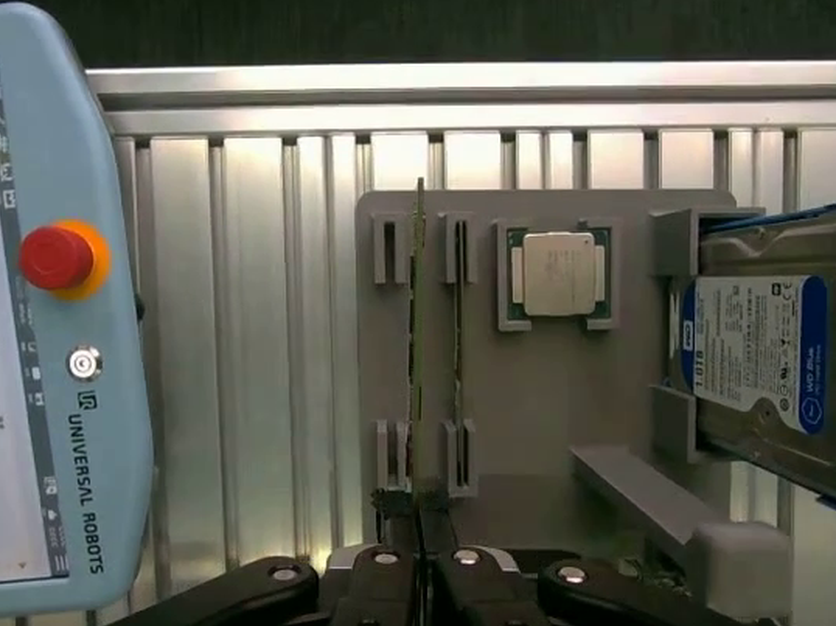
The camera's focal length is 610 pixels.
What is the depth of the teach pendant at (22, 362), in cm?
29.5
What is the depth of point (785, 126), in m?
0.34
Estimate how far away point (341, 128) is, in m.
0.33
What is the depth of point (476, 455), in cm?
33.6
